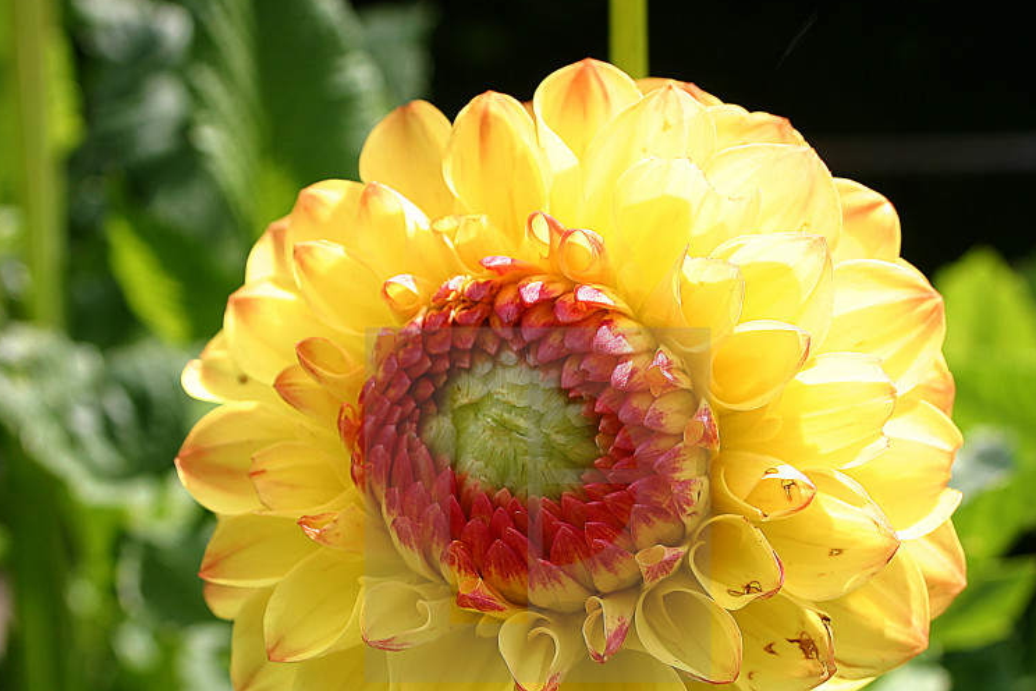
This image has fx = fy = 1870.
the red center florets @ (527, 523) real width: 4.4 centimeters
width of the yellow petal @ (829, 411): 1.4 centimeters
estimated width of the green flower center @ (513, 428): 2.2 centimeters
